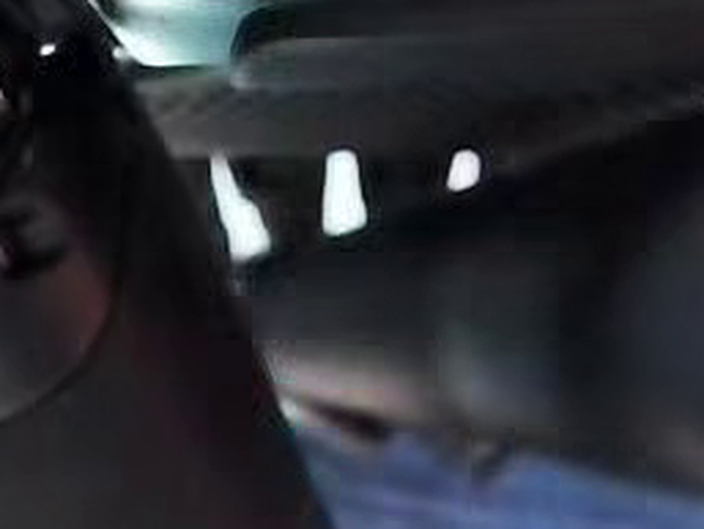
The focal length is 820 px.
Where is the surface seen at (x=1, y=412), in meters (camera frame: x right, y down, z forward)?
(-0.023, 0.010, 0.052)

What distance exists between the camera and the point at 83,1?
0.065 metres

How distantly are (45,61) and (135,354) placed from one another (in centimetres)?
2.2

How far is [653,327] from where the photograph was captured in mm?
97

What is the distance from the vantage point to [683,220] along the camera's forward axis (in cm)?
9.6

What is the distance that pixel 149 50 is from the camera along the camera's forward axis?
0.235 ft

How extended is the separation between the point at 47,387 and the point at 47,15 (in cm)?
2.7

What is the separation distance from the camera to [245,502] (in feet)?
0.198

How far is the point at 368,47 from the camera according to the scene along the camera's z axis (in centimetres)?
6.6

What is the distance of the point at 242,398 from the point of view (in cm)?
6.2

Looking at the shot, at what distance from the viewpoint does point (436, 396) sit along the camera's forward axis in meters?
0.113

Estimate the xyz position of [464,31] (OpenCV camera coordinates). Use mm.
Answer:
(8, -16, 65)

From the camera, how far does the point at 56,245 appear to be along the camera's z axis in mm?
54

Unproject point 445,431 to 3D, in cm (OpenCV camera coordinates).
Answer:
(1.3, 2.4, 11.9)

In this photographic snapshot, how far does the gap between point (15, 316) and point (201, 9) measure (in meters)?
0.028
